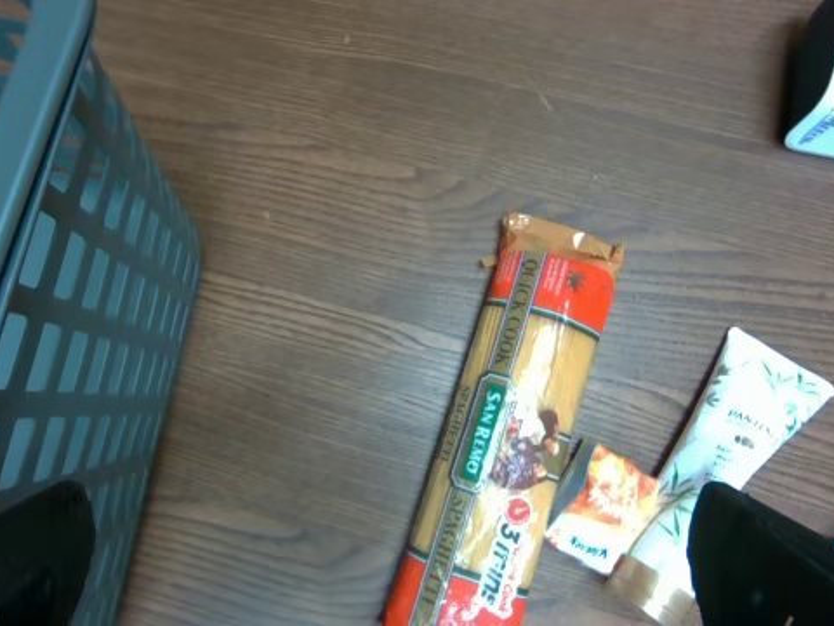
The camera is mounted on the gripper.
Nudging the small orange packet located at (607,501) so it sits nearer the image's vertical centre line means moving it which way, left or right? Answer: left
Which way should the small orange packet located at (607,501) be pushed to move it toward the middle of the photo, right or left? Answer: left
